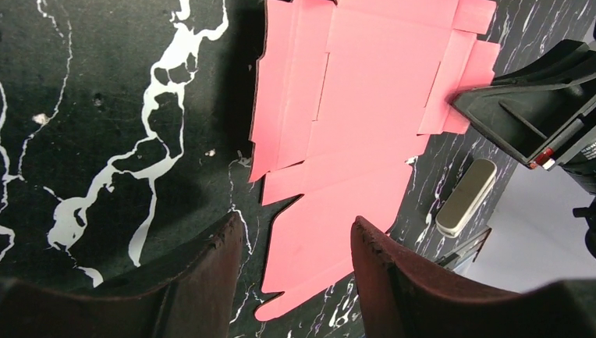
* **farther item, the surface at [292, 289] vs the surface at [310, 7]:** The surface at [292, 289]
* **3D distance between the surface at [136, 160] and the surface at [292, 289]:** 6.3 inches
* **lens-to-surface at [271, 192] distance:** 7.1 inches
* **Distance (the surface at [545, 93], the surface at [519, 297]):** 11.3 inches
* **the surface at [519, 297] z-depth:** 1.6 inches
